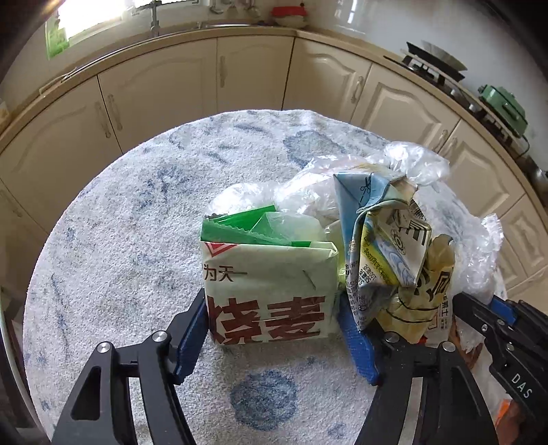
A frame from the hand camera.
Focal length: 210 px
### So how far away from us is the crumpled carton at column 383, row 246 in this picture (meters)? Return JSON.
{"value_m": 0.076}

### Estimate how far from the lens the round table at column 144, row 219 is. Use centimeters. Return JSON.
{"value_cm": 14.7}

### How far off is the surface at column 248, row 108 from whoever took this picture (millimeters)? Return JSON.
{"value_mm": 859}

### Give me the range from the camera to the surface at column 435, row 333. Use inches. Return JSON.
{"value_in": 4.7}

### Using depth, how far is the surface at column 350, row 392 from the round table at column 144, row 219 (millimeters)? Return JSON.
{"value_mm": 195}

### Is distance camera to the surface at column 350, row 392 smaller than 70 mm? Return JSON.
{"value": false}

